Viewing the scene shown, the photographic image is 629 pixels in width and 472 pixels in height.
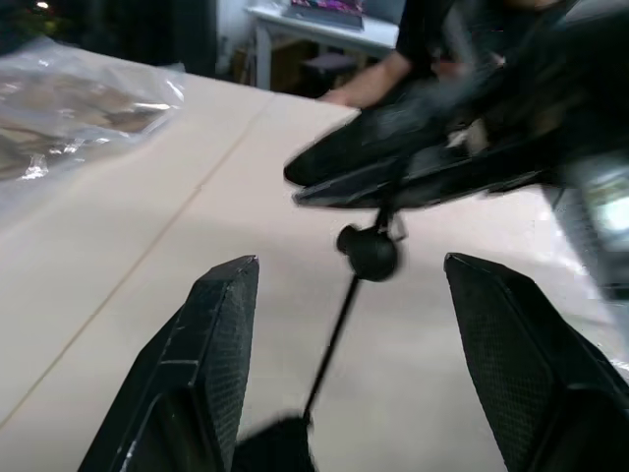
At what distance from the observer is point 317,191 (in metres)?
0.106

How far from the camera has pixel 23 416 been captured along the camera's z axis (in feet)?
0.642

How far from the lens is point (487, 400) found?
78 millimetres

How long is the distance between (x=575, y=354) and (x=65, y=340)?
0.854ft

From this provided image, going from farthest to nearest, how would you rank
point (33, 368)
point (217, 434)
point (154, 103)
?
point (154, 103)
point (33, 368)
point (217, 434)

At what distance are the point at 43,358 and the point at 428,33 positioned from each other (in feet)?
0.862

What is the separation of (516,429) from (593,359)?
0.018m

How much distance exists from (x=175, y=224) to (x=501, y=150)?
0.279m

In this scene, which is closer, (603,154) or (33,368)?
(603,154)

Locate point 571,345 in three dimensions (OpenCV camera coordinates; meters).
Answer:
(0.042, 0.018, 0.062)

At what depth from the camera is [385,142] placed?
0.098 m

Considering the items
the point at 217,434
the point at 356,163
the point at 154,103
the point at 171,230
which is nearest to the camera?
the point at 217,434

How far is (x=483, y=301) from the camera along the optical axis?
8.1 centimetres

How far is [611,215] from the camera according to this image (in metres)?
0.076

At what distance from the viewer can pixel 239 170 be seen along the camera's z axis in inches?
15.96

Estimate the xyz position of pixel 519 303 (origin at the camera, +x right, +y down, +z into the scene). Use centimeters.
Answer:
(3.7, 1.2, 7.0)

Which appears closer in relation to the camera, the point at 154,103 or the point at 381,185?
the point at 381,185

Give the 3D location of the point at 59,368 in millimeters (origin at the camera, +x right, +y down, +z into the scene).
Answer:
(-145, 75, 217)

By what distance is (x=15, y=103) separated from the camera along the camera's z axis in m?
0.363

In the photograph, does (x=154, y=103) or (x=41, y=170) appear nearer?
(x=41, y=170)

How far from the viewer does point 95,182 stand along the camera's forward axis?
350 mm

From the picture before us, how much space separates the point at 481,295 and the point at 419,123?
45 mm
